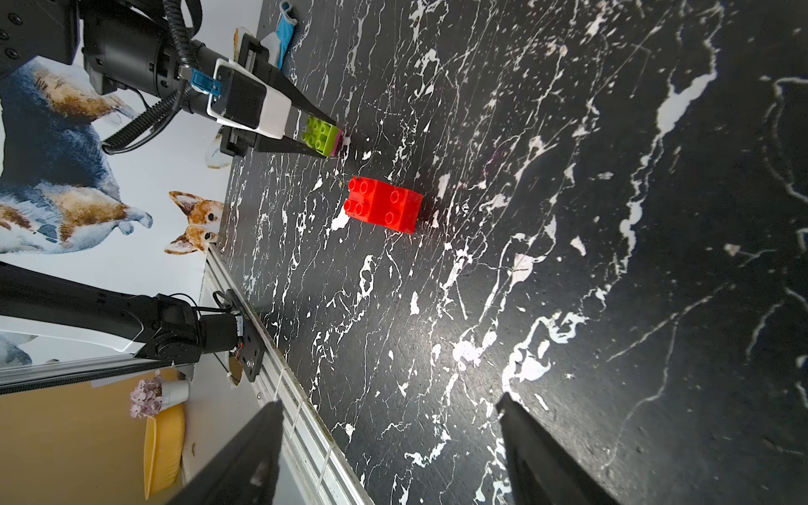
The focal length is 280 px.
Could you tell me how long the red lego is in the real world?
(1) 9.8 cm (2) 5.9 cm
(2)
